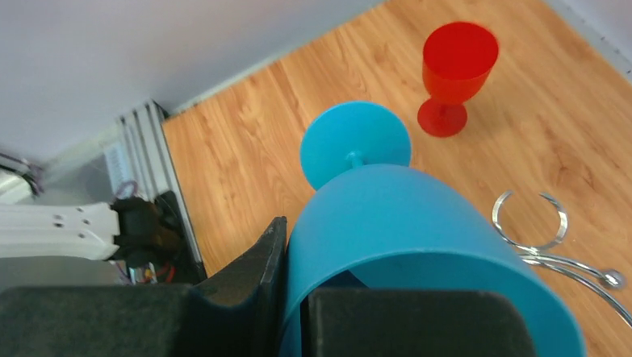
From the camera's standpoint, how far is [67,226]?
40.3cm

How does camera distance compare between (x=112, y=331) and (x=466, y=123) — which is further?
(x=466, y=123)

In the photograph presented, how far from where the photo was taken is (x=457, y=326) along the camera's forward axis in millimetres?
31

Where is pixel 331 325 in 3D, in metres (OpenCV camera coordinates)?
(0.001, 0.013, 0.031)

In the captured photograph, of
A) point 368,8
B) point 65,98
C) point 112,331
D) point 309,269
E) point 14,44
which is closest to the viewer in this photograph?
point 112,331

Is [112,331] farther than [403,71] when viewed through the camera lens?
No

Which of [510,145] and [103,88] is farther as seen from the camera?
[103,88]

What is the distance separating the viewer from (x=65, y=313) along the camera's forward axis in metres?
0.031

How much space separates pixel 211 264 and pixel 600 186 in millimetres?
580

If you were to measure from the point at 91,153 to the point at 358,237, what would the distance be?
2.526 ft

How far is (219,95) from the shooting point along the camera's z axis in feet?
2.209

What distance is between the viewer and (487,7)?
60.4 cm

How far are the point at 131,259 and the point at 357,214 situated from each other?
0.464m

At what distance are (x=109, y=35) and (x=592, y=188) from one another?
29.70 inches

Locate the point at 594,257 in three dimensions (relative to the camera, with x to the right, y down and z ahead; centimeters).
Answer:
(35.9, 10.2, 45.0)

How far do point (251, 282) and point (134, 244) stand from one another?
441 millimetres

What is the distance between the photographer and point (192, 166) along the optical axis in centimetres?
63.4

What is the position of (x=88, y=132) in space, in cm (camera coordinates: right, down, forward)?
(-46.9, -9.5, 70.0)

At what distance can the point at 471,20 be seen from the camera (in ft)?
1.976

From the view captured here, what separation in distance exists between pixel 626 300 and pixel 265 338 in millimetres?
544

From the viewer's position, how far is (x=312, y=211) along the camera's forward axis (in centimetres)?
11.8

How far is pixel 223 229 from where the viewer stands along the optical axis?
57.9 cm

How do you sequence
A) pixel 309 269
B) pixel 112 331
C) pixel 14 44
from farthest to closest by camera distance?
pixel 14 44 → pixel 309 269 → pixel 112 331
